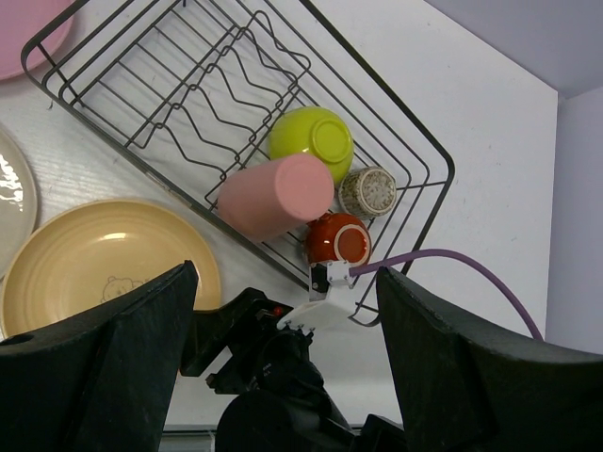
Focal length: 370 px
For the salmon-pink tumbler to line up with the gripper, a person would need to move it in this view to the right.
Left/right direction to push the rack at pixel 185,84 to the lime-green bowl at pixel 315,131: right.
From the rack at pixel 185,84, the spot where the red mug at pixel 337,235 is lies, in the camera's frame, 7.0 inches right, 7.0 inches down and 0.4 inches back.
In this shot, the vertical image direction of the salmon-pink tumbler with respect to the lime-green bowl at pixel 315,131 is down.
